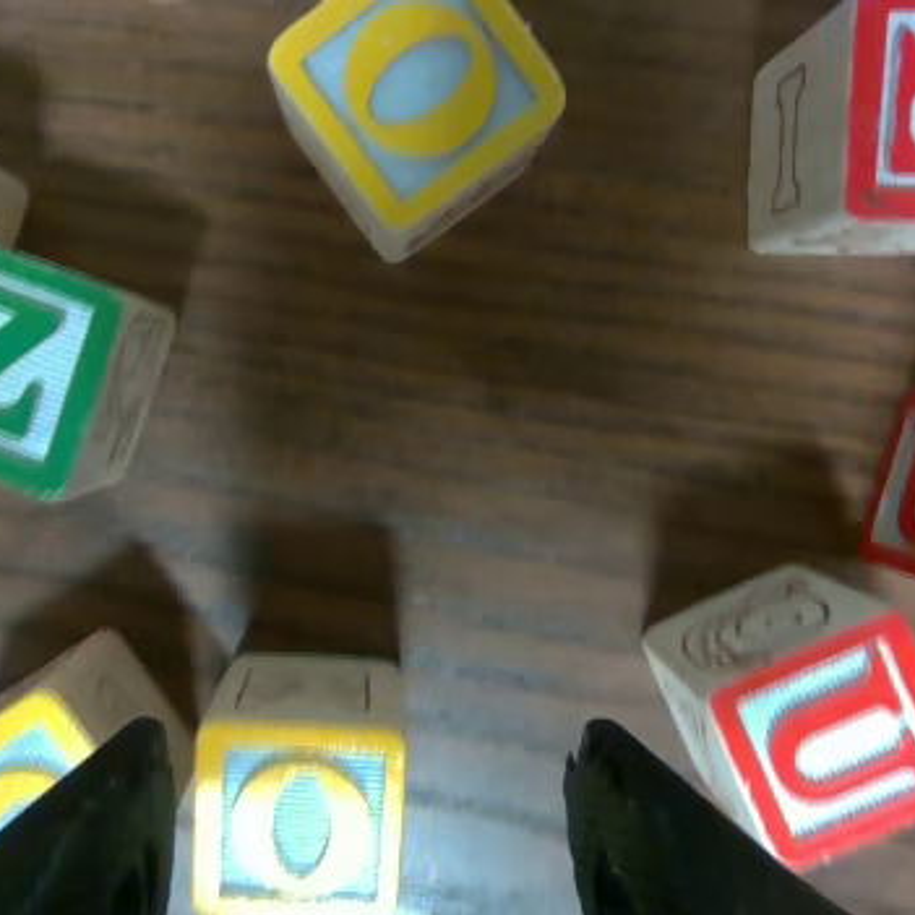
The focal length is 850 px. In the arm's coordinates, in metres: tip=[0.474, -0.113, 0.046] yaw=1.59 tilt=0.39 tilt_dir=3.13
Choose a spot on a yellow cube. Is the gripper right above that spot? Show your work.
Yellow cube: pixel (301, 746)
Spot straight below the gripper: (354, 684)
Gap right in the image: about -0.008 m
Gap up in the image: about -0.006 m
Image right, in the arm's axes = (cos(yaw), sin(yaw)) = (cos(1.59), sin(1.59)) = (-0.019, 1.000)
Image up, in the arm's axes = (-sin(yaw), cos(yaw)) = (-1.000, -0.019)
Move = gap right * image right + gap up * image up = -0.008 * (-0.019, 1.000) + (-0.006) * (-1.000, -0.019) = (0.006, -0.008) m
New position = tip + move = (0.474, -0.113) + (0.006, -0.008) = (0.480, -0.121) m
Length of the move = sqrt(0.006^2 + (-0.008)^2) = 0.010 m
Lined up (within 0.02 m)? 0.010 < 0.02, so yes
